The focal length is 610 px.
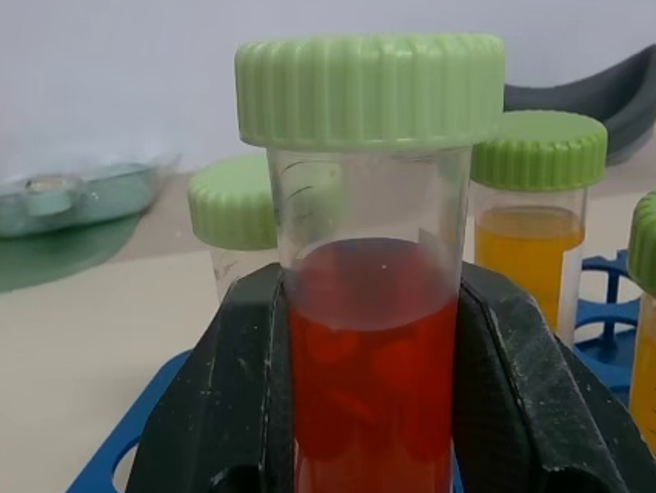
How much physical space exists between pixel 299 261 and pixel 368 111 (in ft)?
0.076

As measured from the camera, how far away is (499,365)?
0.224 ft

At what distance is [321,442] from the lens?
87 mm

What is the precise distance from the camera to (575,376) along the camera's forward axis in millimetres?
67

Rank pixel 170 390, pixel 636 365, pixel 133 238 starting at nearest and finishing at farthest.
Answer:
pixel 170 390 < pixel 636 365 < pixel 133 238

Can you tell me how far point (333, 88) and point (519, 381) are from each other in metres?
0.037

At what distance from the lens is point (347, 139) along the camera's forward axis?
6.8 centimetres

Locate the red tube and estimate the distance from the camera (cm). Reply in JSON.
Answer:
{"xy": [373, 396], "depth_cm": 8.0}

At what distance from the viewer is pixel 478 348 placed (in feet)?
0.244

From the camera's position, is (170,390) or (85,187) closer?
(170,390)

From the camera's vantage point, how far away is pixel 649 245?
108 mm

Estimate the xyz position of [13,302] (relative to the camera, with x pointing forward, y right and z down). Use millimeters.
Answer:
(387, -202, 36)

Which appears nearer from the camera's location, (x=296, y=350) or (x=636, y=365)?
(x=296, y=350)

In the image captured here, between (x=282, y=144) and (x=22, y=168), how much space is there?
0.613 m

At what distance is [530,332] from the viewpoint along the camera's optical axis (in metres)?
0.072

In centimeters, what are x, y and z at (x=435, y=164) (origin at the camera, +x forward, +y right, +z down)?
(7.2, 1.2, -1.0)

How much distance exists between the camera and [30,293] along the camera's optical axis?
399mm
